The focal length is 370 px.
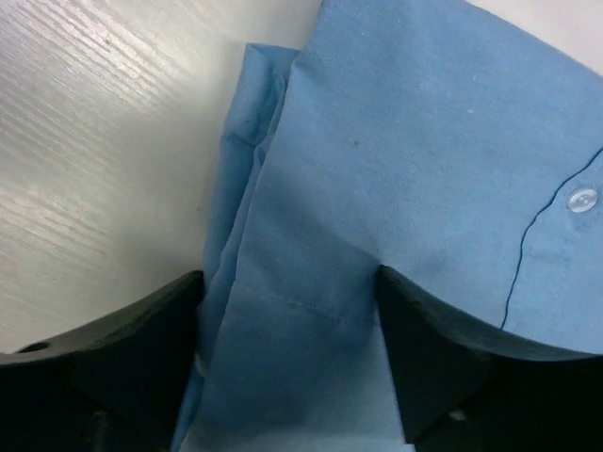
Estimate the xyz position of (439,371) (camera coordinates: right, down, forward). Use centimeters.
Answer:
(3.0, 3.2, 8.2)

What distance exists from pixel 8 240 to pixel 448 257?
16.2 cm

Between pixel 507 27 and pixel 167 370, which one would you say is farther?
pixel 507 27

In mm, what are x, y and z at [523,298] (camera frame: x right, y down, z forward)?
(105, 33, 176)

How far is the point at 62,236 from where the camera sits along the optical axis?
12.9cm

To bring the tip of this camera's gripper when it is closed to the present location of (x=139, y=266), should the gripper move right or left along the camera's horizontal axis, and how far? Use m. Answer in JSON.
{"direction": "left", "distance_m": 0.056}

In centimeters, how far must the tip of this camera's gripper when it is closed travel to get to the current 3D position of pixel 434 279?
6.0

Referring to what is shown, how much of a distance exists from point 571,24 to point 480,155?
0.091 meters

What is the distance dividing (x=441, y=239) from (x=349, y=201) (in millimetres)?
46

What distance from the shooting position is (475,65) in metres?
0.135

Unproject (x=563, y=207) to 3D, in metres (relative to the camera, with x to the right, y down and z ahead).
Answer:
(0.121, -0.010, 0.171)

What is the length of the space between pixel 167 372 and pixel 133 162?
72 millimetres

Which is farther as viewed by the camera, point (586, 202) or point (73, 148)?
point (586, 202)

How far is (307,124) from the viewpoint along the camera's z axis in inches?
4.67

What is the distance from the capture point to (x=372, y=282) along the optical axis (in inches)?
5.54

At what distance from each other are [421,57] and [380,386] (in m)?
0.125

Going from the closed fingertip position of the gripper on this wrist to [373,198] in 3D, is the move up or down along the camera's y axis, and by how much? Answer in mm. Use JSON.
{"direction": "up", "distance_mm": 30}

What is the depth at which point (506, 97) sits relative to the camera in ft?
0.462

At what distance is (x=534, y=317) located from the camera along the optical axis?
184mm

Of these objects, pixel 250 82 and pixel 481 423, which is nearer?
pixel 481 423

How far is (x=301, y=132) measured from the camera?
0.118 m

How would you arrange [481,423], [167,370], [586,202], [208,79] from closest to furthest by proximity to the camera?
[481,423] → [167,370] → [208,79] → [586,202]

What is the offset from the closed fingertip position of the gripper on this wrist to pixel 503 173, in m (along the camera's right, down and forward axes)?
(0.087, -0.042, 0.001)

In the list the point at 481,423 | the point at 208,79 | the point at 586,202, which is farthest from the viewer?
the point at 586,202

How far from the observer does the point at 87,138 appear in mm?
124

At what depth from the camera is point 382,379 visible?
15.1 cm

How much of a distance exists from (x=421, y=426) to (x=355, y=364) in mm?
50
